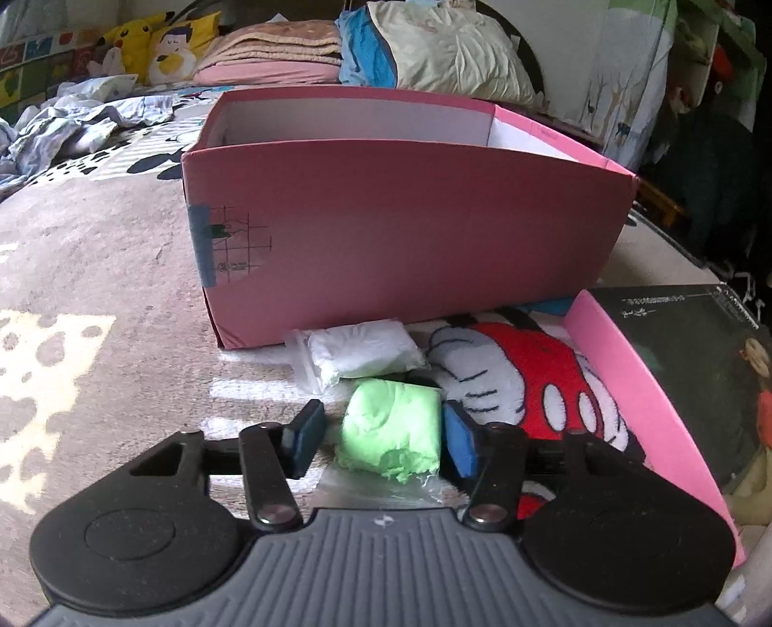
* **the white packet real-world length (cm):** 6
* **real distance the white packet located at (x=361, y=355) to the open pink box located at (x=410, y=231) (cm):** 6
* **the pink box lid located at (x=637, y=386)–the cartoon-print blanket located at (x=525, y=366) distance (cm):** 7
* **depth to the pink box lid (cm):** 16
